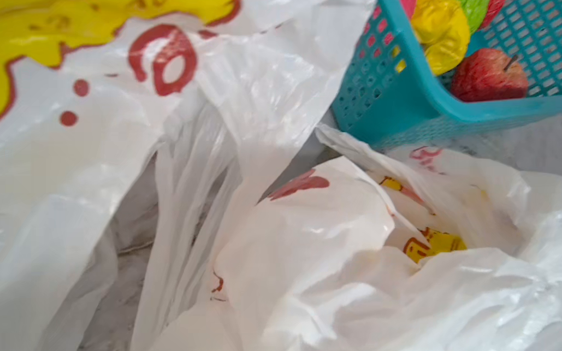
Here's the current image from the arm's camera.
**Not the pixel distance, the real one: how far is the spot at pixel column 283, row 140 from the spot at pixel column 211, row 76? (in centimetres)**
approximately 5.8 centimeters

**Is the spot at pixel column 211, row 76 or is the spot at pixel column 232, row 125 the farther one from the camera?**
the spot at pixel column 232, row 125

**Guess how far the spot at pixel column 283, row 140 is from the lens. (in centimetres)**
approximately 18.6 centimeters

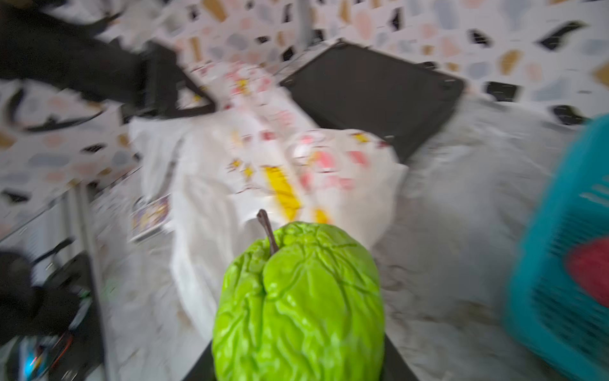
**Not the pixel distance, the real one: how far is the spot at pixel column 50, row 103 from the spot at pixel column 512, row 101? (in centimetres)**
approximately 87.6 centimeters

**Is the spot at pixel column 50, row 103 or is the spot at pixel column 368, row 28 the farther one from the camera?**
the spot at pixel column 368, row 28

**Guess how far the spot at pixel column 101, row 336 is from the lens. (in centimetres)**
approximately 31.1 centimeters

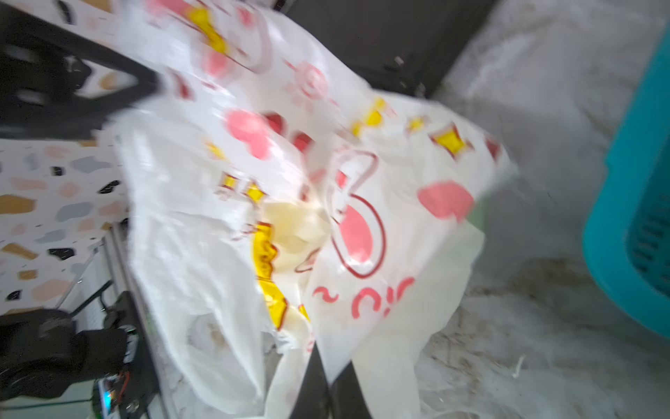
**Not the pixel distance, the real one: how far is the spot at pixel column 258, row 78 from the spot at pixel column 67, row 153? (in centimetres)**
approximately 54.1 centimeters

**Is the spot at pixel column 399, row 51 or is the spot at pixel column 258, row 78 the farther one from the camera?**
the spot at pixel column 399, row 51

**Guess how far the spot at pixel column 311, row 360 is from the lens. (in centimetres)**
approximately 7.8 centimeters

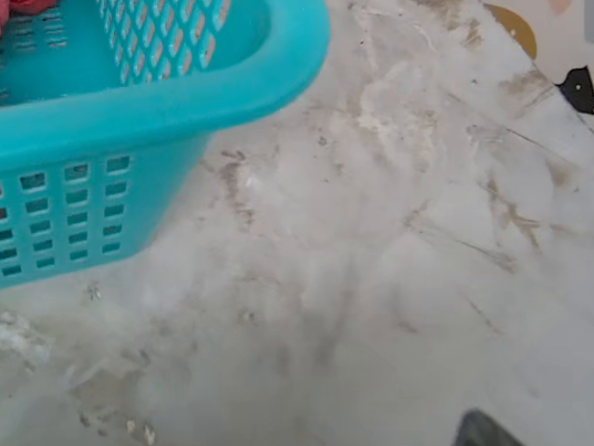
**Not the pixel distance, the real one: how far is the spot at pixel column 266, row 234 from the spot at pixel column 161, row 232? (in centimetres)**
approximately 3.9 centimeters

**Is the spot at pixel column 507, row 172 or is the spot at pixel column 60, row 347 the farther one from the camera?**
the spot at pixel column 507, row 172

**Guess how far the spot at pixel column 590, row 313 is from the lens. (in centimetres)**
approximately 24.7 centimeters

